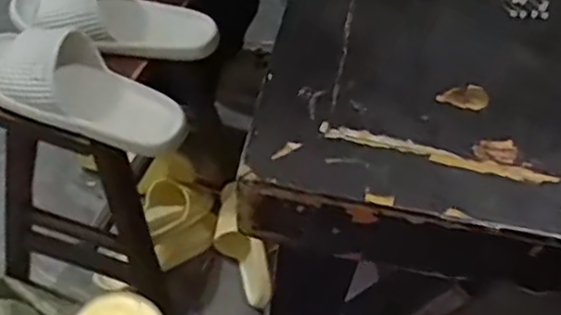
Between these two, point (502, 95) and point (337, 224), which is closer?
point (337, 224)

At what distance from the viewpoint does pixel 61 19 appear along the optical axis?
36.42 inches

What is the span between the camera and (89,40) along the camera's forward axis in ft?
2.905

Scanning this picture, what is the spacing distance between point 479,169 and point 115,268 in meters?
0.866

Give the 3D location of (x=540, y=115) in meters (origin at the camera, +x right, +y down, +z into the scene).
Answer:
(0.157, -0.025, 0.403)

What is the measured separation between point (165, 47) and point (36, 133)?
7.84 inches

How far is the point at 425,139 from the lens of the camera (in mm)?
379

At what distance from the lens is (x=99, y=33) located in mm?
892

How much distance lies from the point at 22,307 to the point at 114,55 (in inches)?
17.76

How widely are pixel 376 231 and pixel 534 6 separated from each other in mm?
208

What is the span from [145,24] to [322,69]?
594mm

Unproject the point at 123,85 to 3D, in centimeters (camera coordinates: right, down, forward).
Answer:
(-19.9, -9.1, 86.8)

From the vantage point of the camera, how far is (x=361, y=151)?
0.372m

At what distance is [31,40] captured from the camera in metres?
0.832

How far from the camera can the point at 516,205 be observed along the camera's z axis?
0.360 m

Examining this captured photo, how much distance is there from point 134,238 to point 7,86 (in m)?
0.339

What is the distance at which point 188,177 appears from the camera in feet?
4.614

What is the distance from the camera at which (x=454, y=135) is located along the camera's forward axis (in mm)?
383

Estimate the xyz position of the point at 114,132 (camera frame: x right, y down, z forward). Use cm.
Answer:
(-20.0, -2.9, 81.9)
